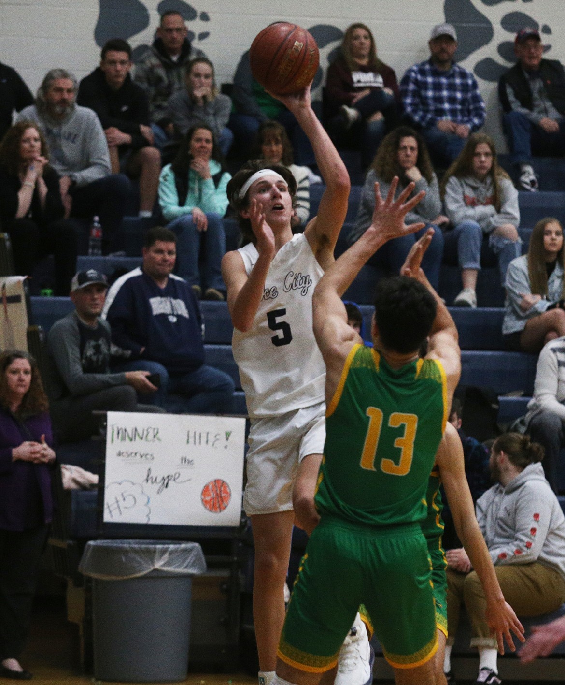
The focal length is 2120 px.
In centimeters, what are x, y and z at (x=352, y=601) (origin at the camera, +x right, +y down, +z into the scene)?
(20, 75, 616)

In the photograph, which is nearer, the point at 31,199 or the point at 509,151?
the point at 31,199

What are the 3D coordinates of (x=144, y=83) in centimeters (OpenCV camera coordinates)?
(-128, -239, 1950)

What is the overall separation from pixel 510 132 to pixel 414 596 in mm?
14219

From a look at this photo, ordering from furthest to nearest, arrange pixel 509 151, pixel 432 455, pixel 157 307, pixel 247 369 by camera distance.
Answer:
pixel 509 151, pixel 157 307, pixel 247 369, pixel 432 455

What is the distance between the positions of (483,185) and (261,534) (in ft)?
33.6

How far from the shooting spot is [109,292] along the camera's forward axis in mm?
14517

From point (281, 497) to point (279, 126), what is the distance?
936cm

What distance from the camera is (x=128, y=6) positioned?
66.4 ft

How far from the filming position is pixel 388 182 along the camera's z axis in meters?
16.9

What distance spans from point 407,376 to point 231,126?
1297cm

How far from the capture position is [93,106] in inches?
722

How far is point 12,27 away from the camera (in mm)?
19903

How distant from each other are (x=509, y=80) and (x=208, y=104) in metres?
3.47

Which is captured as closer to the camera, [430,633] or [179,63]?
[430,633]

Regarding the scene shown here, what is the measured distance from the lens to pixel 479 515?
40.8ft

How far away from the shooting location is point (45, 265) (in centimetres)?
1683

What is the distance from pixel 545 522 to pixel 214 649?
2.13m

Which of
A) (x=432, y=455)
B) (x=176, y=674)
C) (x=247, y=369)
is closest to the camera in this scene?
(x=432, y=455)

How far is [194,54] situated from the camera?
64.5ft

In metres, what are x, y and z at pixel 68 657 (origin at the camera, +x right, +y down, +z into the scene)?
(-1.29, 1.90, 12.77)

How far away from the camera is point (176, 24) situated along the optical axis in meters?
19.0

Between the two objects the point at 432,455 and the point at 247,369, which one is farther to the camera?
the point at 247,369
